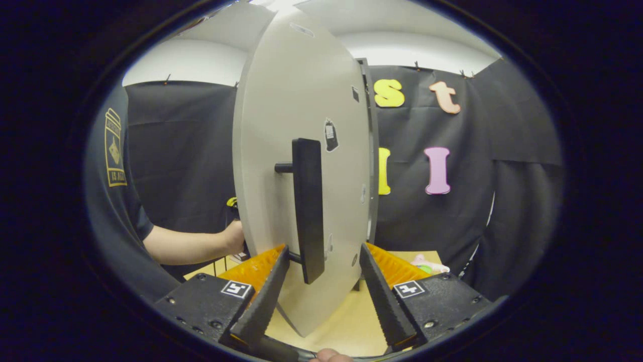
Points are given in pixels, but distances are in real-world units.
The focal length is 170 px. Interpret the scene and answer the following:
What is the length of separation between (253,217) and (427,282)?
0.131 metres

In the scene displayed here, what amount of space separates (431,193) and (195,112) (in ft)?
5.326

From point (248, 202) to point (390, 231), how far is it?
99.3cm

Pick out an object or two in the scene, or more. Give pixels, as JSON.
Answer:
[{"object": "white door", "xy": [301, 151]}, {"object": "wooden tabletop", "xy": [346, 327]}]

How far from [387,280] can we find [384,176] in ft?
2.913

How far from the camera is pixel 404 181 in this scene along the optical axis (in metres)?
0.853

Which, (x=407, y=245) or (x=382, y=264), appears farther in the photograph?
(x=407, y=245)

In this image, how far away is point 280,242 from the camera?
0.138m

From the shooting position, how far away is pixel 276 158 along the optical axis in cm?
13.3

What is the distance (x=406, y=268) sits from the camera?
8.8cm

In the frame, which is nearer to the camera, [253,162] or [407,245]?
[253,162]

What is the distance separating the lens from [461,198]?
0.716 meters

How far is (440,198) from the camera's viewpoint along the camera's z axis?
0.777m

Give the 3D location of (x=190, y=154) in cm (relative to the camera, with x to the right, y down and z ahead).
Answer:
(-83.5, -21.6, 74.6)

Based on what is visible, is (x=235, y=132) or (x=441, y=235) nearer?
(x=235, y=132)

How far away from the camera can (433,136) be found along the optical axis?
0.748 m

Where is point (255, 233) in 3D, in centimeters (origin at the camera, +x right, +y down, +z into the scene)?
(-5.4, 4.5, 11.7)

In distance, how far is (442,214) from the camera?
779mm
